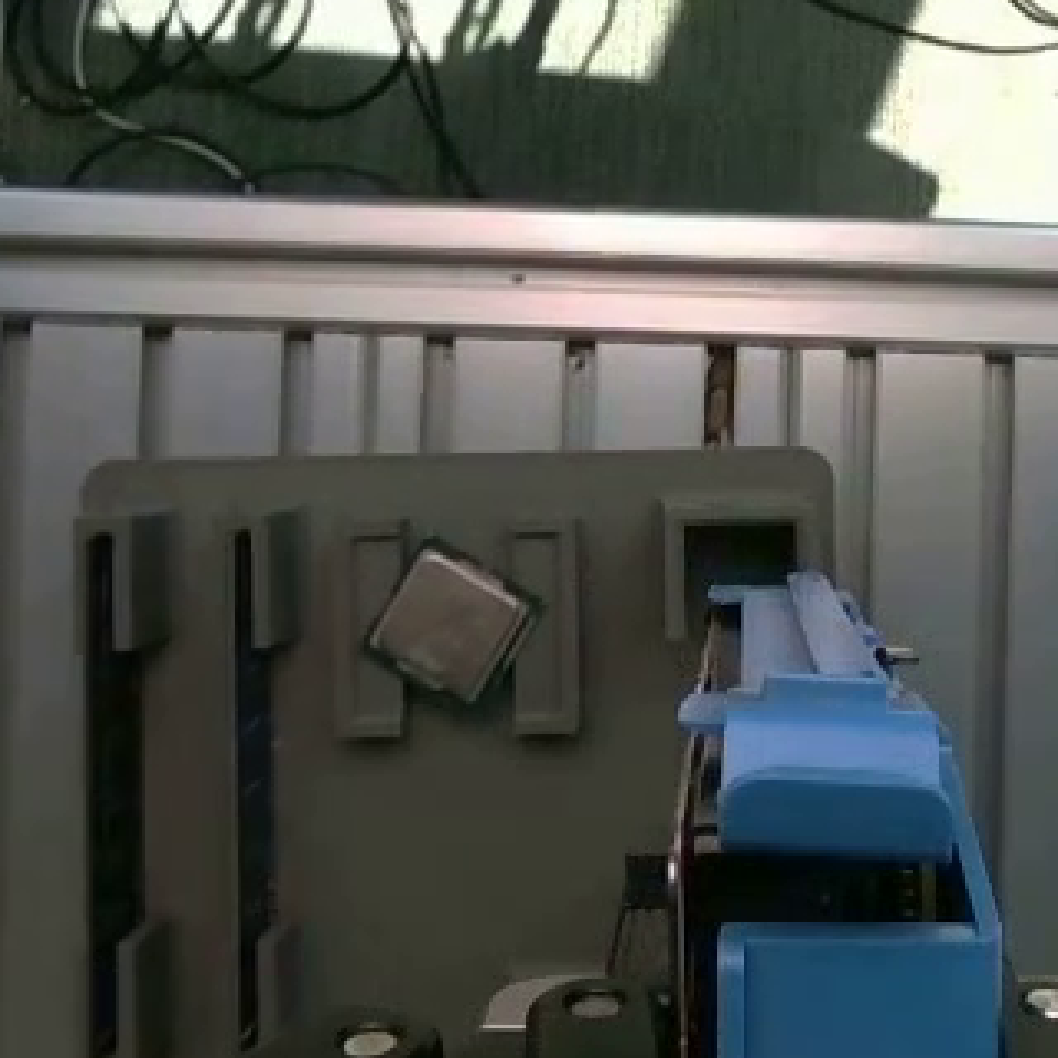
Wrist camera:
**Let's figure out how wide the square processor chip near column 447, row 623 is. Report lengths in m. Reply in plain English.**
Edge to edge, the square processor chip near column 447, row 623 spans 0.037 m.

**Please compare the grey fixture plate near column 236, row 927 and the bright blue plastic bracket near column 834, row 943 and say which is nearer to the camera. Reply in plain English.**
Of the grey fixture plate near column 236, row 927 and the bright blue plastic bracket near column 834, row 943, the camera is closer to the bright blue plastic bracket.

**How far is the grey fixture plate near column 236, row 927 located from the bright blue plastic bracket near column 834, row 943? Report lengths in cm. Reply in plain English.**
Straight-line distance, the grey fixture plate near column 236, row 927 to the bright blue plastic bracket near column 834, row 943: 28.6 cm.

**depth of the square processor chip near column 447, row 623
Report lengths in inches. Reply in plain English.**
Relative to the camera, the square processor chip near column 447, row 623 sits at a depth of 13.6 in.

